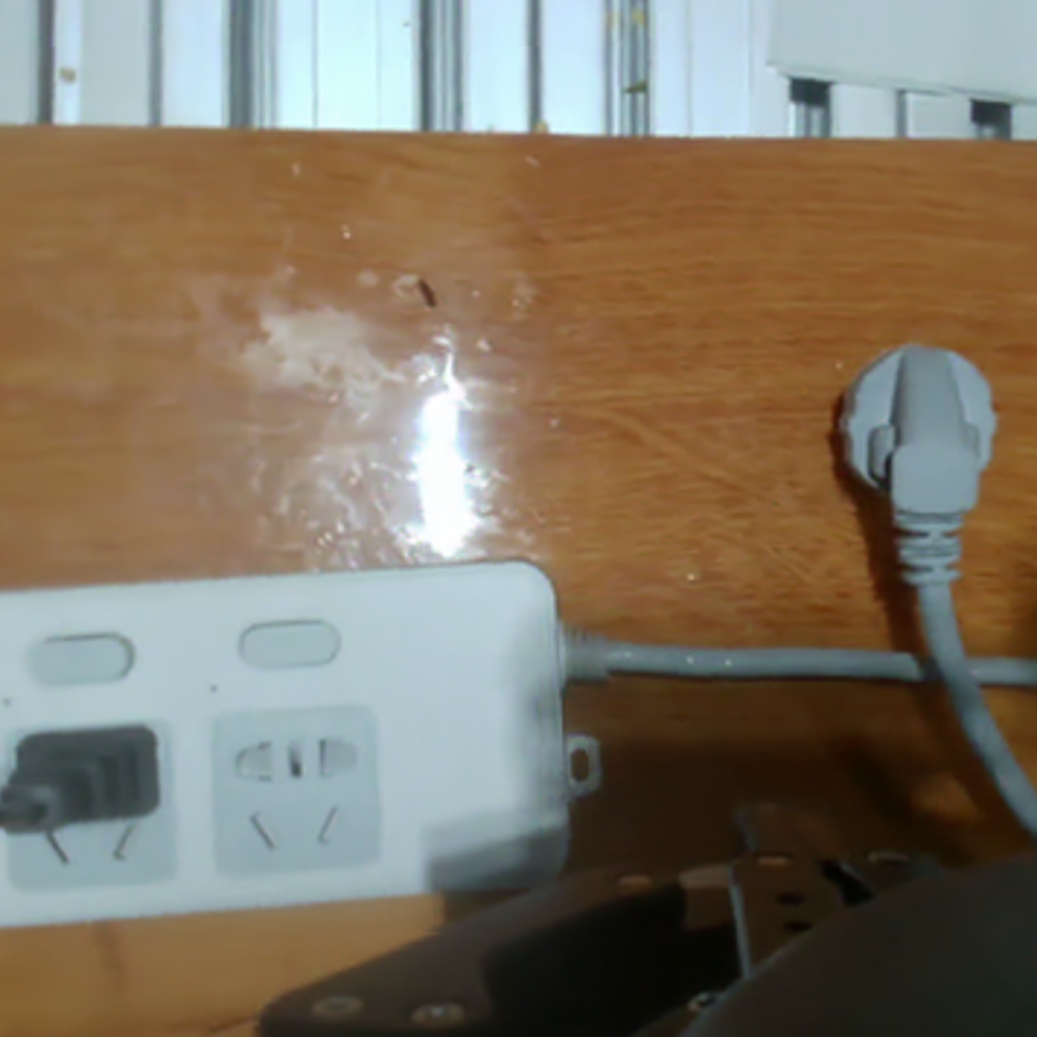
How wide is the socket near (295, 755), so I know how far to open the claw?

0.033 m

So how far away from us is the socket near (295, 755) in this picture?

0.277 m

